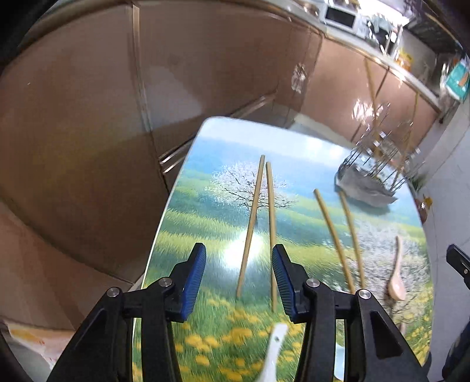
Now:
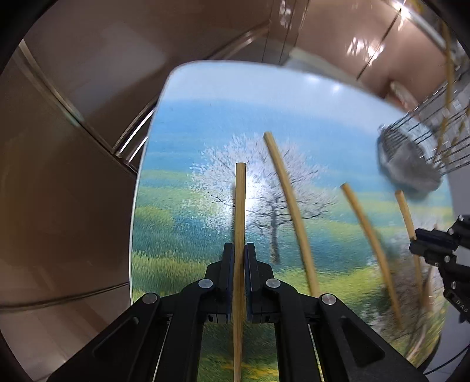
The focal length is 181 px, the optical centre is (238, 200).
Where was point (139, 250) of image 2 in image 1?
[172, 207]
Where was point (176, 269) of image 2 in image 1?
[194, 220]
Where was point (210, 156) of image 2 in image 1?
[224, 169]
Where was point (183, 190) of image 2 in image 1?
[206, 182]
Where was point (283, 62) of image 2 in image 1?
[288, 126]
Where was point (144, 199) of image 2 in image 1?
[182, 183]
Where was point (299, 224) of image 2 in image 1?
[272, 208]
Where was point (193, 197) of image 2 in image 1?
[211, 186]
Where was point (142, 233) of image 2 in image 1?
[177, 199]
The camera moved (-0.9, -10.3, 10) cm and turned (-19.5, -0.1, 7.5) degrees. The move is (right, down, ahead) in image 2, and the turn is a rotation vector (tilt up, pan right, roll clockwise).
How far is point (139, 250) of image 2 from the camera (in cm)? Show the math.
In image 1: (172, 207)
Lens distortion: too large to triangulate
Depth by eye ~ 13.8 cm
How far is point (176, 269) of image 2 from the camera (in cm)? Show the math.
In image 1: (194, 220)
Lens distortion: too large to triangulate
Depth by eye ~ 13.7 cm
